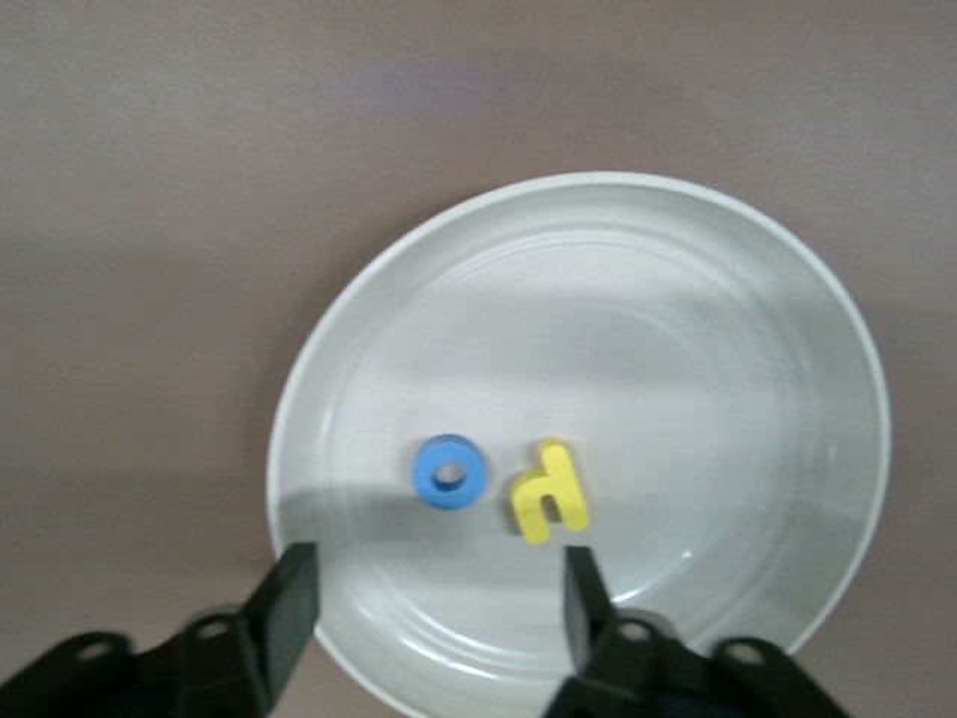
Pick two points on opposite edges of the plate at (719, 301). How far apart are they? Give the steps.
Physical size ≈ 19.4 cm
Edge pixels: (268, 516), (880, 360)
Apparent size = sqrt((880 - 268)^2 + (516 - 360)^2) = 632 px
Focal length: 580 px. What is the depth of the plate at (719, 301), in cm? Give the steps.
Depth = focal length * physical size / apparent size = 580 * 19.4 / 632 = 17.8 cm
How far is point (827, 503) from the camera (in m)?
0.200
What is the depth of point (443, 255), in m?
0.171
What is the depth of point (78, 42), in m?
0.163
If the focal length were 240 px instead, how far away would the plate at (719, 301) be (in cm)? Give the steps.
Depth = focal length * physical size / apparent size = 240 * 19.4 / 632 = 7.4 cm
